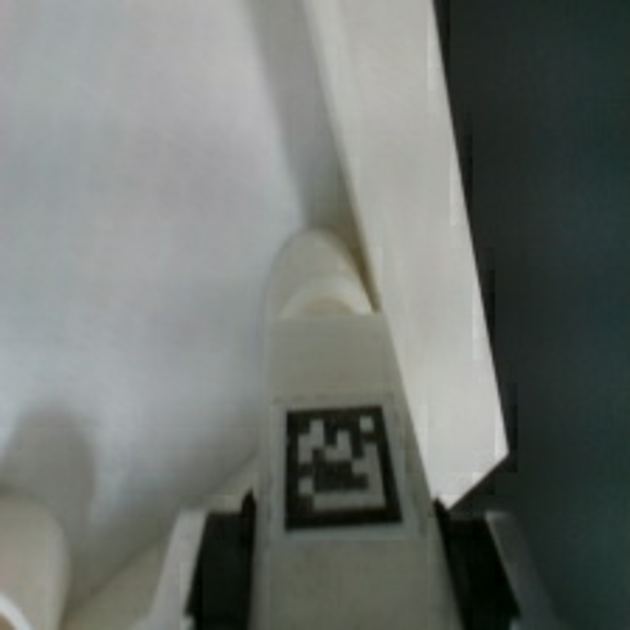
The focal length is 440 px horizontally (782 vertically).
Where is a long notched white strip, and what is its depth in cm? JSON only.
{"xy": [378, 63], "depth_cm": 11.0}
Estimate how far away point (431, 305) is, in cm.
12.8
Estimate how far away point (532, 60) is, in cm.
14.5
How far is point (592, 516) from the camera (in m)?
0.195
